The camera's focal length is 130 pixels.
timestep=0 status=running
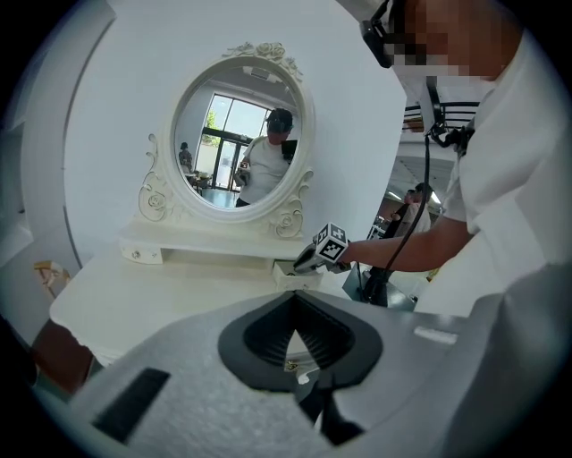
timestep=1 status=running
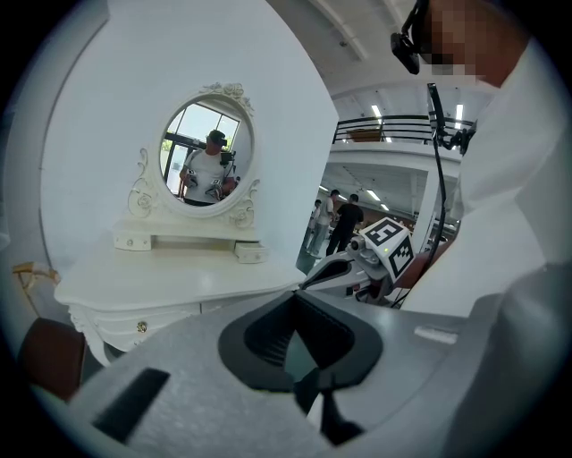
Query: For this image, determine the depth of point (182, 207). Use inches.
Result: 21.9
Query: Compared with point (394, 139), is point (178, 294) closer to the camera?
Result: yes
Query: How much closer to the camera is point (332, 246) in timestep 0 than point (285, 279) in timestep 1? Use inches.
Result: 10.9
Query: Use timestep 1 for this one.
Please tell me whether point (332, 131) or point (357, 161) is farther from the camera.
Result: point (357, 161)
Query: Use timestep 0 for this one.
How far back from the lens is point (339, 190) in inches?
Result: 25.6
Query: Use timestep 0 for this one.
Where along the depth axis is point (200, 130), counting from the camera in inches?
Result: 14.5
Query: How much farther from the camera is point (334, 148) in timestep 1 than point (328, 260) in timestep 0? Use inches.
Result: 112.3
